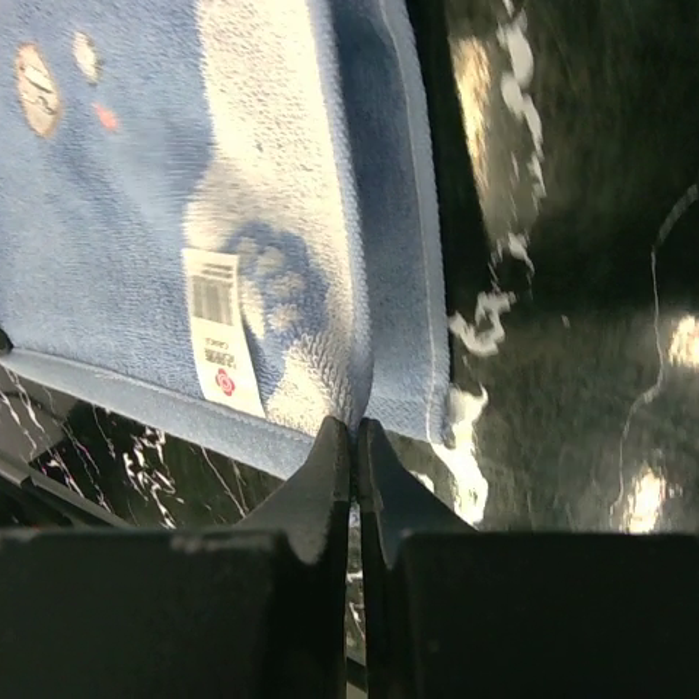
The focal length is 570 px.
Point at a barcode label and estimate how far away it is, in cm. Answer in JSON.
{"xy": [220, 342], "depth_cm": 19.0}
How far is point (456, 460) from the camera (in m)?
0.202
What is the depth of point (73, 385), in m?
0.266
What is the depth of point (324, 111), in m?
0.139
